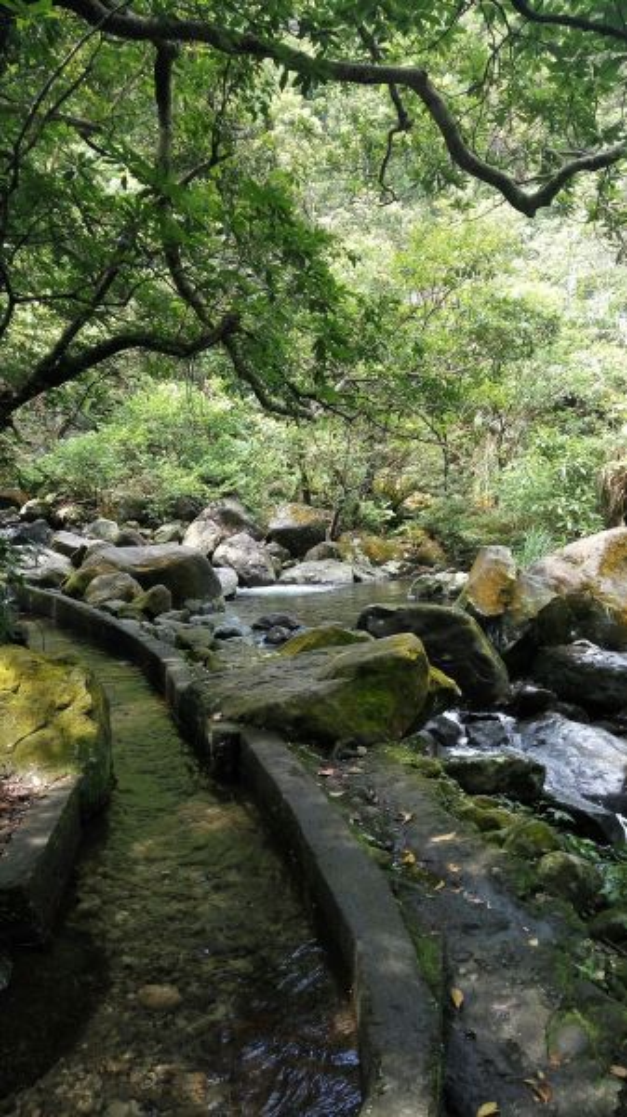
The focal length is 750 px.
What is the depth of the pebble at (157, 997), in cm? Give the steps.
Edges: (138, 997), (181, 997)
Physical size: about 15.5 cm
Size in pixels = 181 - 138 = 43 px
Distance from the camera = focal length * physical size / size in pixels = 750 * 15.5 / 43 = 270.3 cm
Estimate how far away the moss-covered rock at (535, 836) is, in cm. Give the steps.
Edges: (504, 838), (559, 838)
Physical size: about 26.1 cm
Size in pixels = 559 - 504 = 55 px
Distance from the camera = focal length * physical size / size in pixels = 750 * 26.1 / 55 = 355.9 cm
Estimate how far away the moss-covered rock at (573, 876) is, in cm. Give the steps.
Edges: (538, 862), (600, 896)
Physical size: about 30.9 cm
Size in pixels = sqrt((600 - 538)^2 + (896 - 862)^2) = 71 px
Distance from the camera = focal length * physical size / size in pixels = 750 * 30.9 / 71 = 326.4 cm
